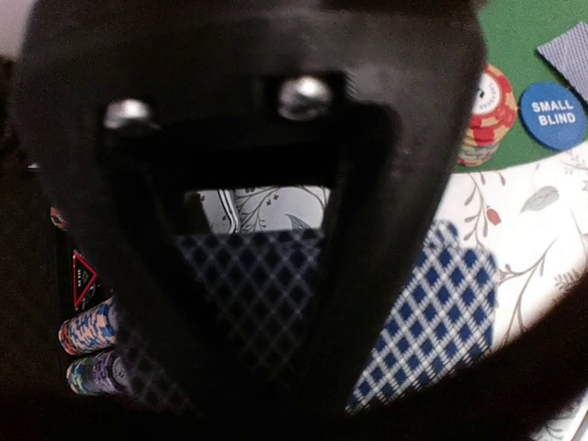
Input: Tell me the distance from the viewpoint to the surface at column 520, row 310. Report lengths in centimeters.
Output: 13.8 cm
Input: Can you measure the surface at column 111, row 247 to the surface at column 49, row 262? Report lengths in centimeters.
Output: 35.5 cm
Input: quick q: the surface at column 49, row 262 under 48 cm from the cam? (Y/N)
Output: Y
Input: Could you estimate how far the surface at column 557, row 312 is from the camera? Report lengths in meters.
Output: 0.127 m
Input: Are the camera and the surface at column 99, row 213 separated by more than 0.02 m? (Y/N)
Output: Y
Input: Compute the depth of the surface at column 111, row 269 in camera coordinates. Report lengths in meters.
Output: 0.040 m
